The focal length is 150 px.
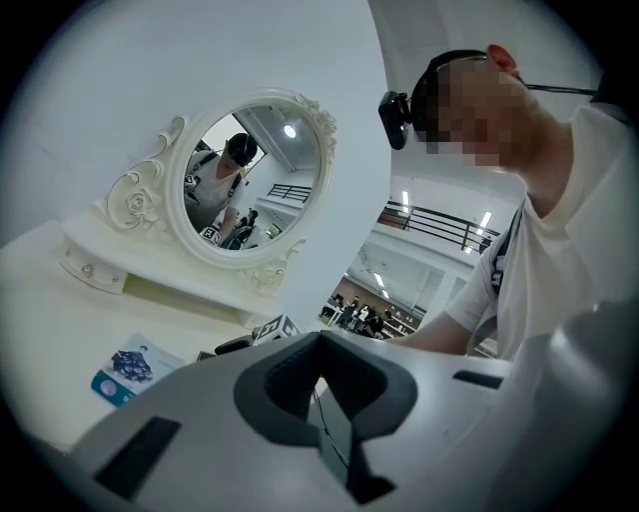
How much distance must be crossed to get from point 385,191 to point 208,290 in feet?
4.413

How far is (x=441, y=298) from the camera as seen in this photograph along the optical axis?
1.940 meters

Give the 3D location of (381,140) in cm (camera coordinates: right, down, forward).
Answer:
(42.5, -78.0, 82.6)

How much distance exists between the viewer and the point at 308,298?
88.9 centimetres

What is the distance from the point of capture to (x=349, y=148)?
63.5 cm

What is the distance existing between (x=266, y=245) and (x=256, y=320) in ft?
0.926

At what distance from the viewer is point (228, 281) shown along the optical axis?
47.8 cm

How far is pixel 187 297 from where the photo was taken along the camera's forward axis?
386mm

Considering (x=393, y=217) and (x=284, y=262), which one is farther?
(x=393, y=217)

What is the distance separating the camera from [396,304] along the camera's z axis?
4.801 metres

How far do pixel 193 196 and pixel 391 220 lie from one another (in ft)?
11.424

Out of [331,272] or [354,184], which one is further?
[331,272]

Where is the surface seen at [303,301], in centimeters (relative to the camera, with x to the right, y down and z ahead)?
(-9.2, 26.5, 86.1)

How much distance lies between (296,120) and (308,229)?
1.442 ft

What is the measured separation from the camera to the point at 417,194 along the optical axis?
4.019 m

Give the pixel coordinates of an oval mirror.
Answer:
[245, 180]

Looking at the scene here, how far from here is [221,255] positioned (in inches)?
17.20

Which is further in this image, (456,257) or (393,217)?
(393,217)
